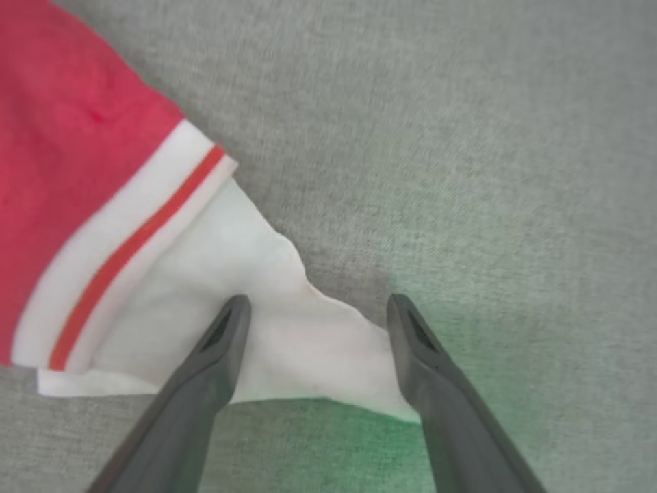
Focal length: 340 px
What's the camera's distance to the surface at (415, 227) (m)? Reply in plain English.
The distance between the lens and the surface at (415, 227) is 0.123 metres.
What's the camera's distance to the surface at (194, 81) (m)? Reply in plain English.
The distance between the lens and the surface at (194, 81) is 0.115 metres.
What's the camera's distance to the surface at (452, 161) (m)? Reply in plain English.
The distance between the lens and the surface at (452, 161) is 0.131 metres.
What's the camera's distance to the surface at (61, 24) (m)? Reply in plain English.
The distance between the lens and the surface at (61, 24) is 0.096 metres.
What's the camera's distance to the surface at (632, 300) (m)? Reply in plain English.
The distance between the lens and the surface at (632, 300) is 0.138 metres.
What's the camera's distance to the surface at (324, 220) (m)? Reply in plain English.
The distance between the lens and the surface at (324, 220) is 0.116 metres.
